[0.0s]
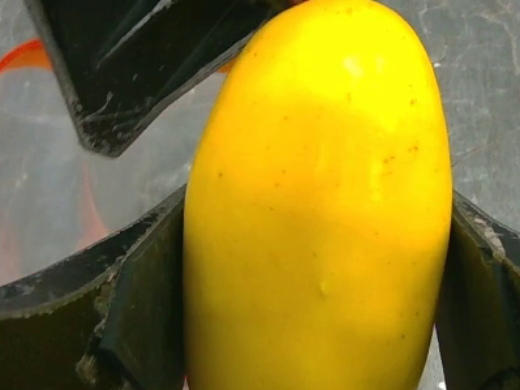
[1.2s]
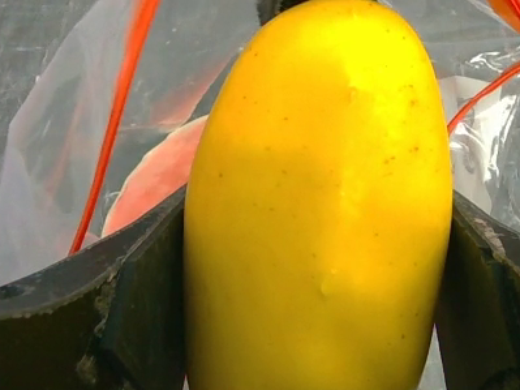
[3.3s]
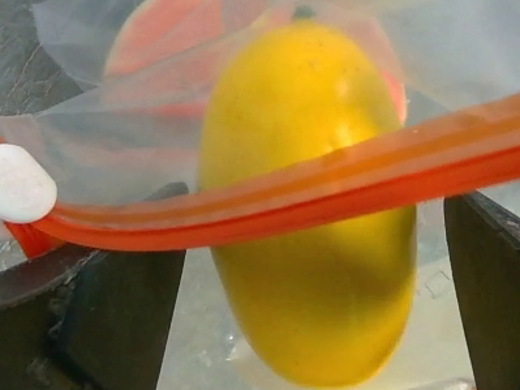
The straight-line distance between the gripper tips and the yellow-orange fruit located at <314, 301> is 3.5cm.
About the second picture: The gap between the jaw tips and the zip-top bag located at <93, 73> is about 30.7cm.
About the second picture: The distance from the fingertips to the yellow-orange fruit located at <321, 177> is 6.2cm.
